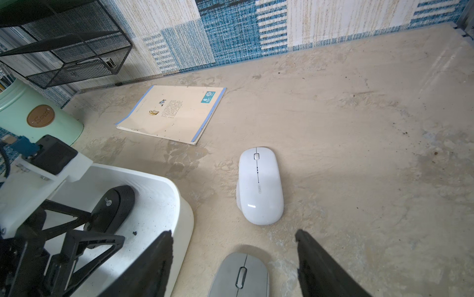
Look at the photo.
Q: Is the target, the white mouse near (259, 183), left or right of where the fingers are?
A: Right.
Q: Along the tool's pointing axis, how far past the tip is the white mouse near (259, 183) in centimetres? Round it.
A: 12 cm from the fingertips.
